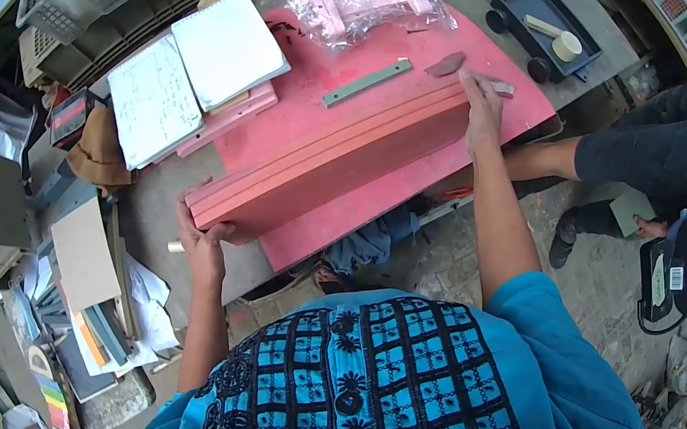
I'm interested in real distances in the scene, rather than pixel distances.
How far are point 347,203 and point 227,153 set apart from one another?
0.736 feet

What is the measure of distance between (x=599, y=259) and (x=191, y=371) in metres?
1.73

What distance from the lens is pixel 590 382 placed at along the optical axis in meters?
0.15

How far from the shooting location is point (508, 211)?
1.161ft

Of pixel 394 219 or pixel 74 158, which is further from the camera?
pixel 394 219

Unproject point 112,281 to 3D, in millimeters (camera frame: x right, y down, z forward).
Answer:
(-384, 110, 429)

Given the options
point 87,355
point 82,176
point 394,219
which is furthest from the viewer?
point 394,219

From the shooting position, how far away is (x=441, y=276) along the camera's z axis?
1.22 m

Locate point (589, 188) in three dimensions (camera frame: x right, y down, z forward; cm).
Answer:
(121.0, -13.1, 125.1)

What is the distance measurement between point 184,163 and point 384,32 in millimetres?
452

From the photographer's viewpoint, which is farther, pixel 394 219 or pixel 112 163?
pixel 394 219

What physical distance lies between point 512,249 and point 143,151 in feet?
1.78

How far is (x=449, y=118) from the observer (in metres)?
0.47

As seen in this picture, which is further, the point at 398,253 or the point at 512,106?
the point at 398,253

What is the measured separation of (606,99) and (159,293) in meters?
2.04

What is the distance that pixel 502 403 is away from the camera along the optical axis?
162mm

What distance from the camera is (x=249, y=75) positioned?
0.44m

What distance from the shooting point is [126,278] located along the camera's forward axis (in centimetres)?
49.4

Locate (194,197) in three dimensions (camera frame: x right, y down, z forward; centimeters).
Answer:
(-18.8, -2.1, 37.8)

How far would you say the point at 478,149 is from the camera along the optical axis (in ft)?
1.29

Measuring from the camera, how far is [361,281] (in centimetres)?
119.3

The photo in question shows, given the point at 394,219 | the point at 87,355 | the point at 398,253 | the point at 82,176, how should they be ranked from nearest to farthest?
1. the point at 82,176
2. the point at 87,355
3. the point at 394,219
4. the point at 398,253

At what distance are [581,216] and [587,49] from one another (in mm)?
839
